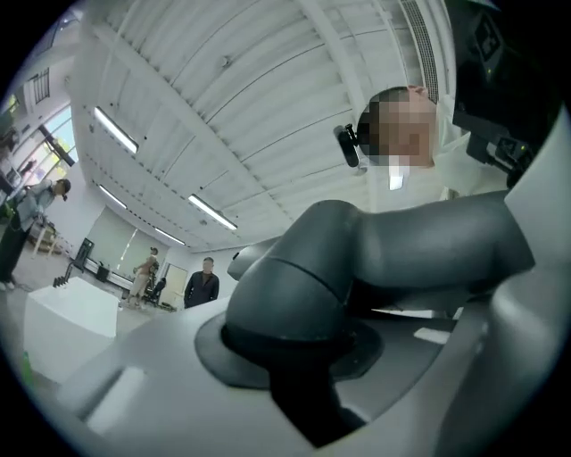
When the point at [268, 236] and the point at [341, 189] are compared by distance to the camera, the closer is the point at [341, 189].
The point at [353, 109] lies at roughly 1.0 m from the camera.
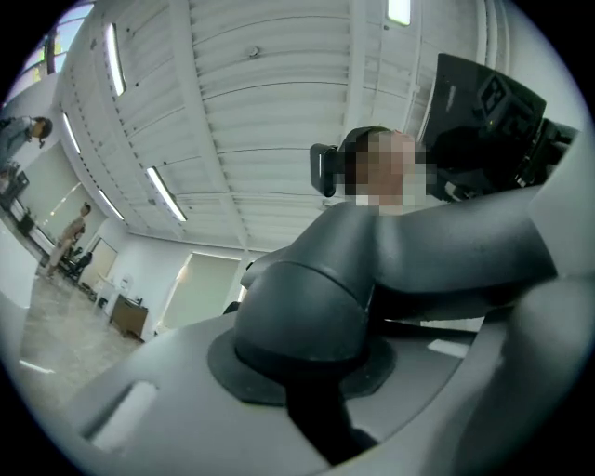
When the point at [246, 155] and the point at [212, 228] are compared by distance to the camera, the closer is the point at [246, 155].
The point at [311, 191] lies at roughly 1.9 m from the camera.
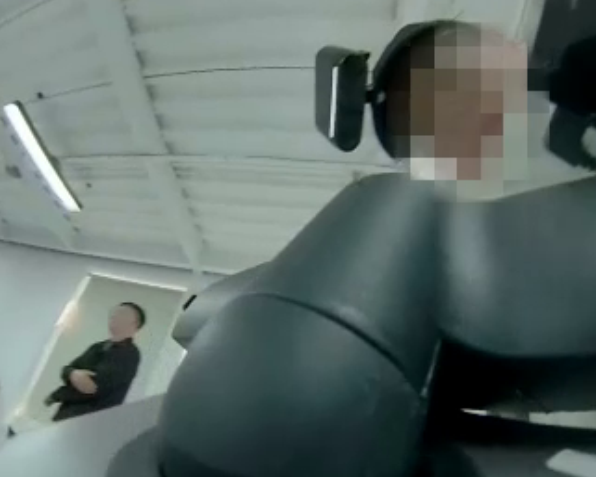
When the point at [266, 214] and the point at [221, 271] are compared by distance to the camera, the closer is the point at [266, 214].
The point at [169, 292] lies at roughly 3.0 m from the camera.
